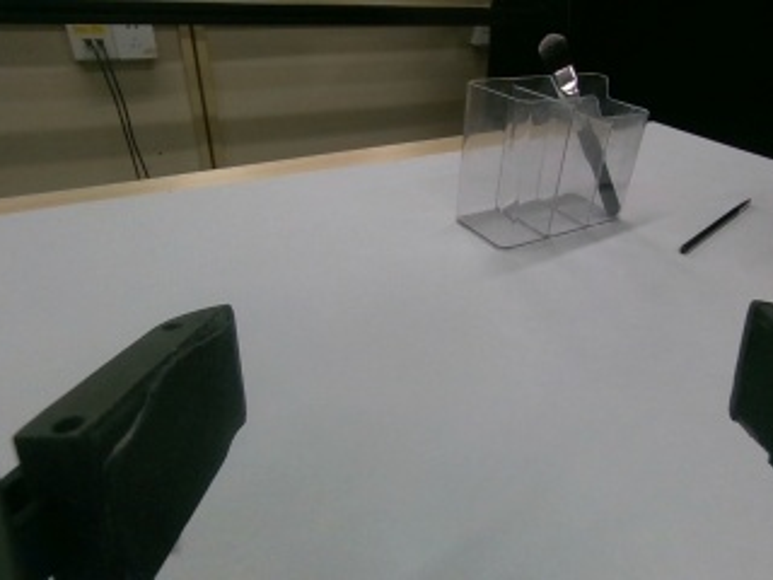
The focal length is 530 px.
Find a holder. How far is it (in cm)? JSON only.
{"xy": [549, 146], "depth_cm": 33.5}
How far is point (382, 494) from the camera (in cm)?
19.2
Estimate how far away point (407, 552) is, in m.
0.174
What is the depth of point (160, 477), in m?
0.069
